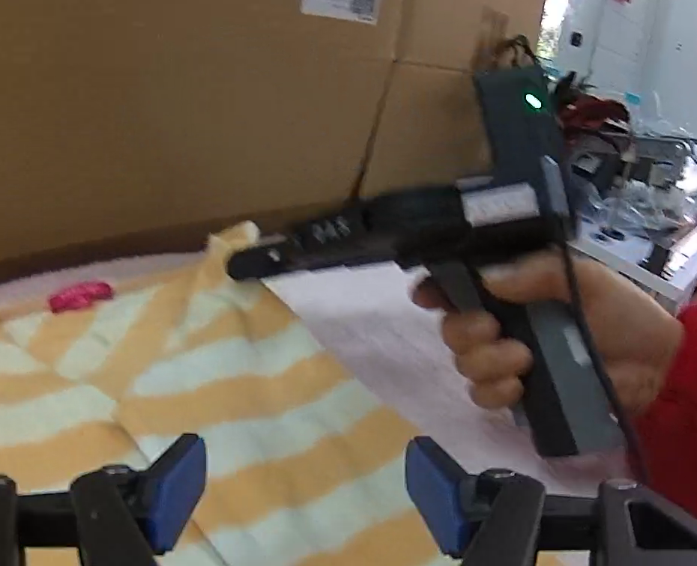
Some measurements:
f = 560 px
[request] is the surface at <333, 94> nearer to camera compared to the surface at <489, 536>
[reply] No.
[request] Which is at a greater distance from the camera, the surface at <292, 382> or the surface at <604, 549>?
[reply] surface at <292, 382>
[request] The surface at <315, 495>: less than 0.1 m from camera?
[reply] No.
[request] Is the camera closer to the surface at <465, 348> than to the surface at <98, 489>?
[reply] No.
[request] Tell me how far it is between the surface at <315, 495> and the surface at <98, 489>. I need it in meters. Just the number.
[reply] 0.152
